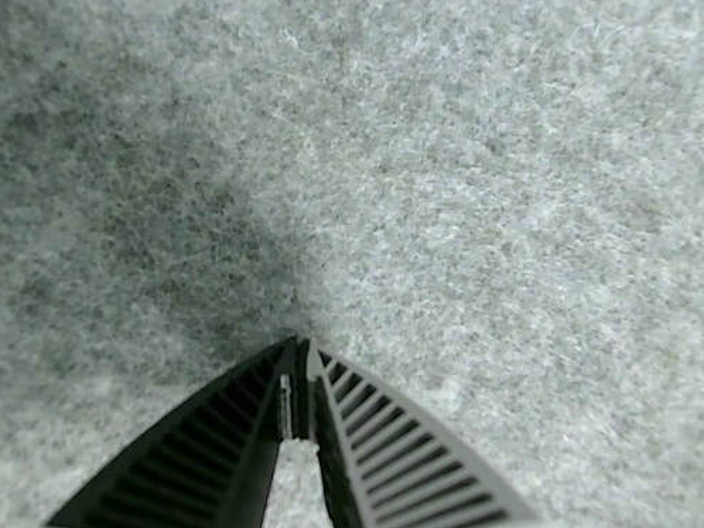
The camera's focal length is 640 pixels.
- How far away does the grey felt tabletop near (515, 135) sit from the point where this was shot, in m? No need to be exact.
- 0.14 metres.
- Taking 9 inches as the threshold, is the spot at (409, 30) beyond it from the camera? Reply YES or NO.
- NO.
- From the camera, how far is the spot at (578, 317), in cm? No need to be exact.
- 15 centimetres.
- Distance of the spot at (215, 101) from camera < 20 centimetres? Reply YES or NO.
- YES.
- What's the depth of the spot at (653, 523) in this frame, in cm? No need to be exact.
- 16 centimetres.
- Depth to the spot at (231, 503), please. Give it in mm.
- 86 millimetres.
